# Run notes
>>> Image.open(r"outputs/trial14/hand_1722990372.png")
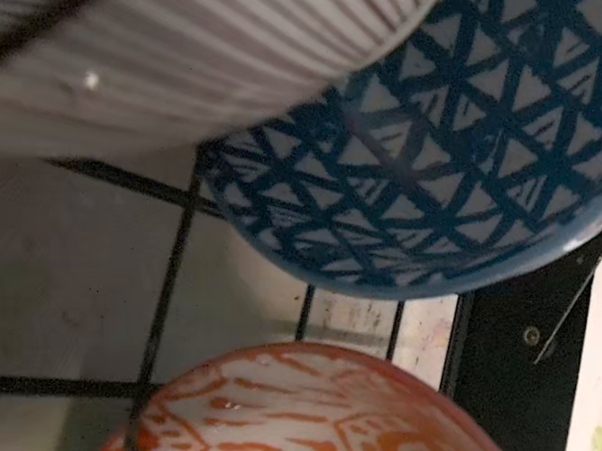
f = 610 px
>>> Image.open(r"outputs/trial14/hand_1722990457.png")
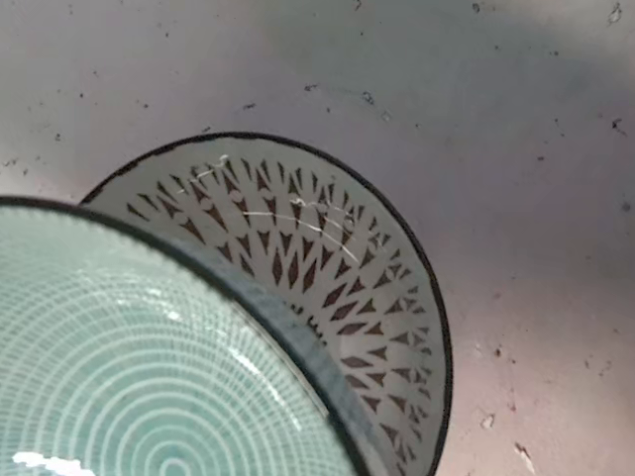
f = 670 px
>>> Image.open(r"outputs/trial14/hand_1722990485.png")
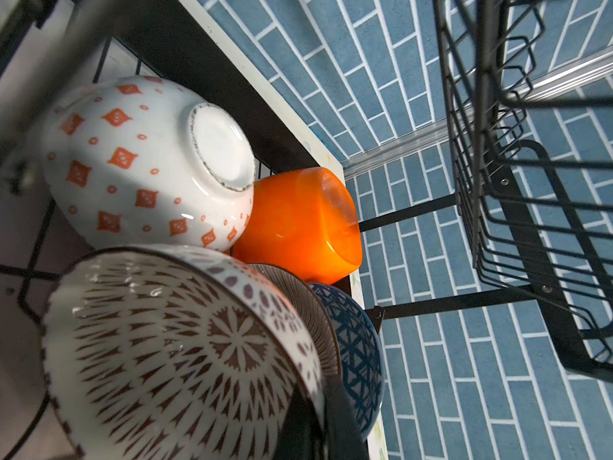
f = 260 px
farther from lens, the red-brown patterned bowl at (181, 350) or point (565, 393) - point (565, 393)
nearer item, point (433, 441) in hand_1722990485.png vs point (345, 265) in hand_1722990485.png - point (345, 265) in hand_1722990485.png
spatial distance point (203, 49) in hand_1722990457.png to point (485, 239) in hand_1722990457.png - 0.122 m
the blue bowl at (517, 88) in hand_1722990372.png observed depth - 0.151 m
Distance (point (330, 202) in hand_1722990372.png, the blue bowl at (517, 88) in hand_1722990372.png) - 0.054 m
